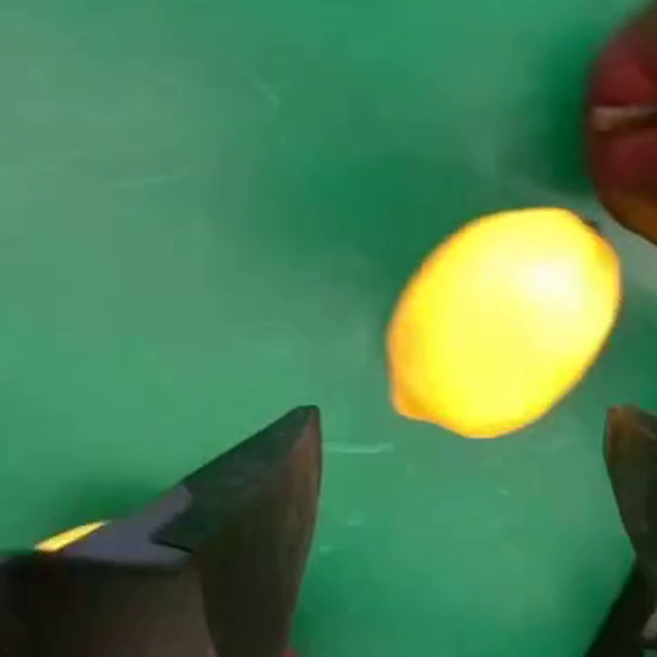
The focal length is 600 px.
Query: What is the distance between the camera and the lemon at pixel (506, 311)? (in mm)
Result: 139
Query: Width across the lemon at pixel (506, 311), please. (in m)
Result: 0.048
